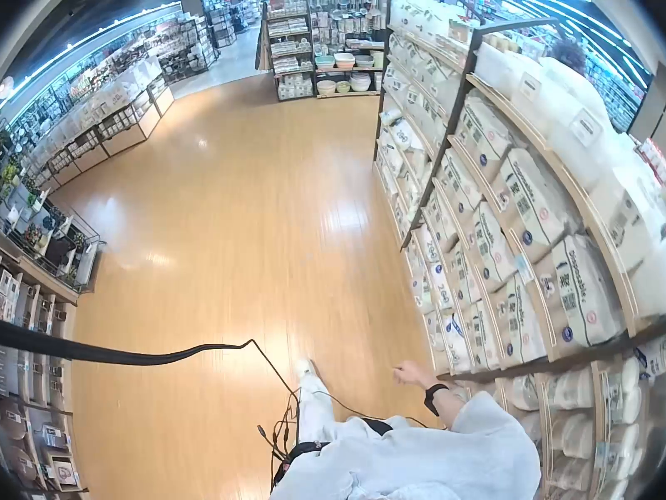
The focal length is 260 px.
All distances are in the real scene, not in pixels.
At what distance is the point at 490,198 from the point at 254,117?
276.8 centimetres

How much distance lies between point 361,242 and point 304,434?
138.9cm

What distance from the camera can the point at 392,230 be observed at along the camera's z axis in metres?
1.889

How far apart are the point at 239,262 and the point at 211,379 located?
33.91 inches

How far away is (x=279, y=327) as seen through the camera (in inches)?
60.06

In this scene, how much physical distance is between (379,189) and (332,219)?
491mm

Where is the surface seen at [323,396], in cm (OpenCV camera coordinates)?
(-4.4, 68.2, 106.2)

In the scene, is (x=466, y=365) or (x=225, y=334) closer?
(x=466, y=365)

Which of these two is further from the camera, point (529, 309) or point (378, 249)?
point (378, 249)

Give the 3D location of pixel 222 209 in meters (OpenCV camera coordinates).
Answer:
(-0.931, -0.342, 2.017)

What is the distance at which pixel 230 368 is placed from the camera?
1438mm

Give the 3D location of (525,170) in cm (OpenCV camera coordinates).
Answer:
(51.3, -21.3, 51.9)

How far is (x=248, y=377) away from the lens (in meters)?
1.435

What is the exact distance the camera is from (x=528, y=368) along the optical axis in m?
0.536

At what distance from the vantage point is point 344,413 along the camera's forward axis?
4.186 ft

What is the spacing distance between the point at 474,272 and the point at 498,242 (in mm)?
177

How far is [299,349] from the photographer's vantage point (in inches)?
57.86

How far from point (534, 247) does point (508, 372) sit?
1.355 ft

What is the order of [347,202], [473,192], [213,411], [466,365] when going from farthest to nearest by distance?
[347,202] → [213,411] → [466,365] → [473,192]

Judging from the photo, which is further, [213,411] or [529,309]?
[213,411]

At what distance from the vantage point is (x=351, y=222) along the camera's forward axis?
192.2cm

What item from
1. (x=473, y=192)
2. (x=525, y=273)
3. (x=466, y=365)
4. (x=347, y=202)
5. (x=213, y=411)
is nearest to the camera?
(x=525, y=273)

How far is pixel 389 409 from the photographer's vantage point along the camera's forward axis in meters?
1.273
